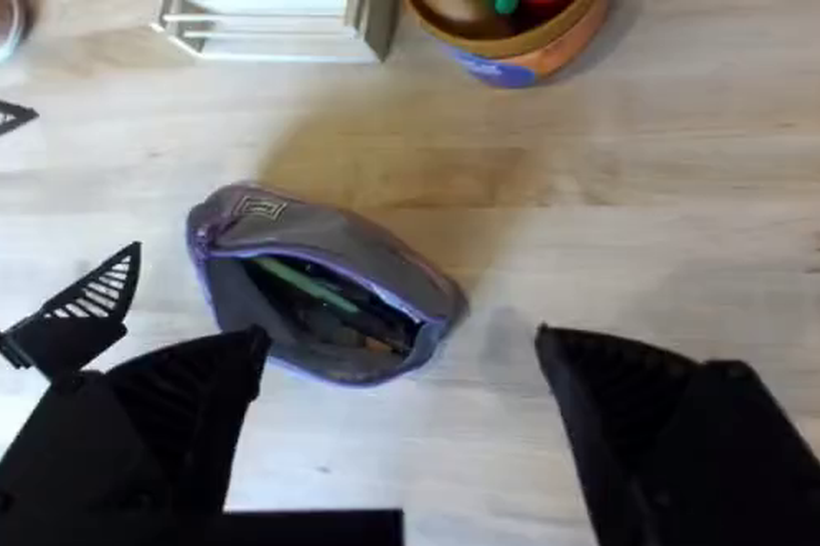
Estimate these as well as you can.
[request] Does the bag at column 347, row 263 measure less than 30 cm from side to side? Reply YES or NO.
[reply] YES
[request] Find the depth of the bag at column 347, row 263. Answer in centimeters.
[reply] 38.5 cm
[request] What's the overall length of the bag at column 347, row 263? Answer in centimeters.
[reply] 19.4 cm
